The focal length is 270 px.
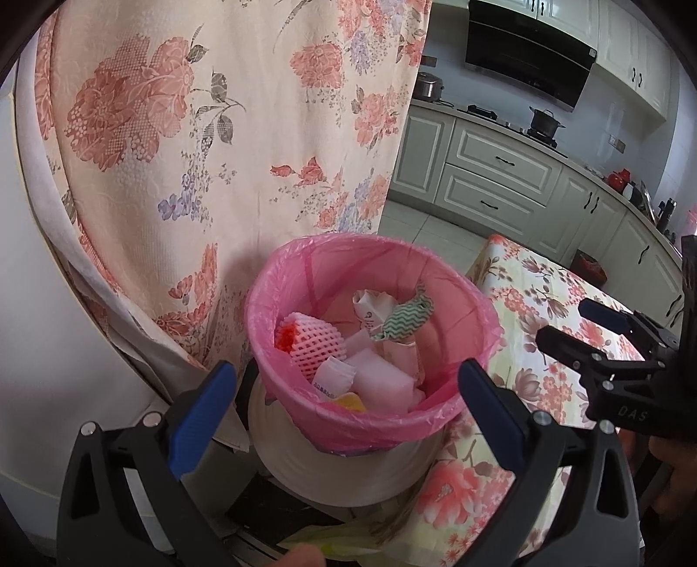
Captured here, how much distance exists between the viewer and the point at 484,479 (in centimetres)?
19.7

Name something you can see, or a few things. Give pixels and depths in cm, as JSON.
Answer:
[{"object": "bin", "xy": [370, 419], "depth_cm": 17.1}]

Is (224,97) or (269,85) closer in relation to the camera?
(224,97)

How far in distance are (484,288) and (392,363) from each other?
0.22m

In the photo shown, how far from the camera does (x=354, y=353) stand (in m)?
0.33

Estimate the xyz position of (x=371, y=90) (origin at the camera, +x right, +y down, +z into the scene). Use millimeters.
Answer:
(45, -358, 391)

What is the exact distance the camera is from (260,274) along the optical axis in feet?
0.85

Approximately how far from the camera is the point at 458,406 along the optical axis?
0.598 feet

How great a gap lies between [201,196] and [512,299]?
1.501ft

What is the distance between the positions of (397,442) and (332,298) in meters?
0.23

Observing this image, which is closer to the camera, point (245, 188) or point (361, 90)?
point (245, 188)

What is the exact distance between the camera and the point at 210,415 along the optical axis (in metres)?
0.08

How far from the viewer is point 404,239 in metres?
1.59

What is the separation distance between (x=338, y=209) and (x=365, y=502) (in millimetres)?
474

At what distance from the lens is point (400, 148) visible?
1628mm

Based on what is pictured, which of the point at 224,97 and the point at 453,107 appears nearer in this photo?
the point at 224,97

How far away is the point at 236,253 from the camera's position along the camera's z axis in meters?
0.30

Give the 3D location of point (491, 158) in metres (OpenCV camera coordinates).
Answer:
(0.901, -0.804, 1.365)
